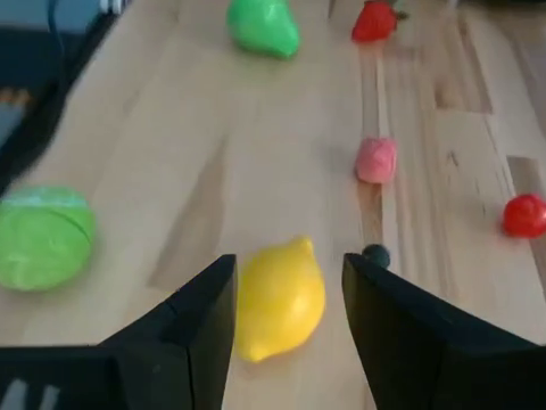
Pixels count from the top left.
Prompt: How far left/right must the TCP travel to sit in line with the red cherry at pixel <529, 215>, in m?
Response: My estimate is 0.140 m to the right.

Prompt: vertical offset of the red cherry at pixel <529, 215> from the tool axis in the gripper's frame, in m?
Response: It's 0.021 m down.

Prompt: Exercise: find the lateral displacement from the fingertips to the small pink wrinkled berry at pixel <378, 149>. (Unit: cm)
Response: Approximately 6.0 cm to the right.

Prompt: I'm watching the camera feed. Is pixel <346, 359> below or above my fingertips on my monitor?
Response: Pixel <346, 359> appears below the fingertips in the picture.

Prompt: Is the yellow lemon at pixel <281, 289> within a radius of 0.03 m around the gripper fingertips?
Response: No

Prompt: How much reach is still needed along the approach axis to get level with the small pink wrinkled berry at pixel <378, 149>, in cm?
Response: Something like 12.5 cm.

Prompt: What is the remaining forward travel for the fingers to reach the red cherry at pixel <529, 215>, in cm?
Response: 9.6 cm ahead.

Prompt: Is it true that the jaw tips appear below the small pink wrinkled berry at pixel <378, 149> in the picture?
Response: Yes.

